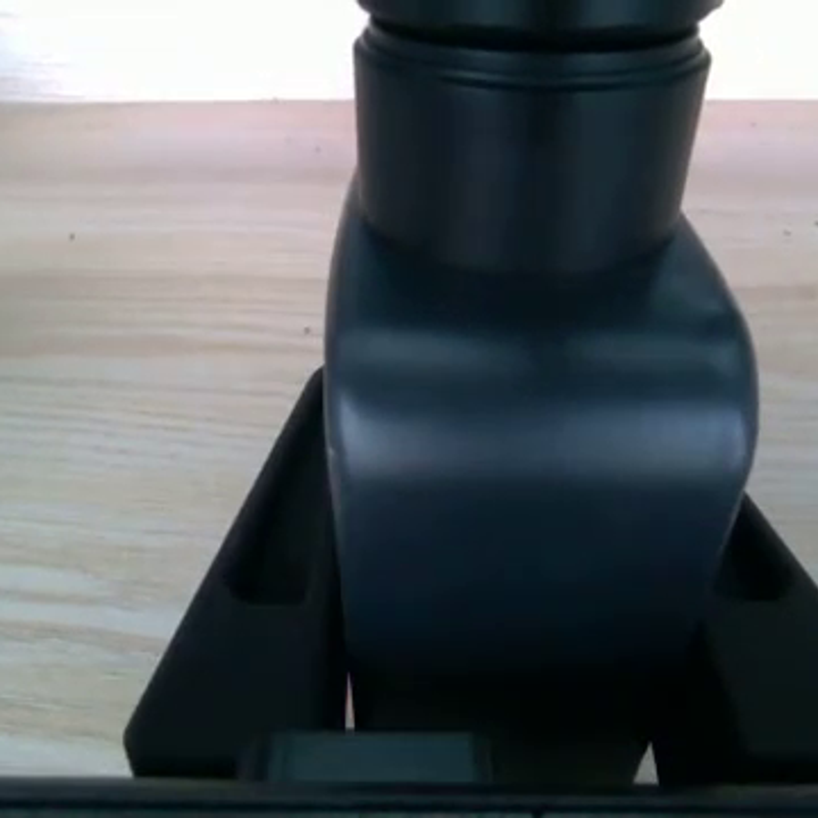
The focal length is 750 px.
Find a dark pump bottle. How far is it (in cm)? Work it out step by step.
Location: (539, 353)
Opposite edges: (328, 338), (748, 338)
Size in pixels = 748 − 328 = 420 px
Actual size ≈ 3.6 cm
Depth = focal length × actual size ÷ size in pixels = 750 × 3.6 ÷ 420 = 6.4 cm
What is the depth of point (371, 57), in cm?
6.4
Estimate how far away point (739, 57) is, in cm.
40.9
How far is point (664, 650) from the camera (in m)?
0.076
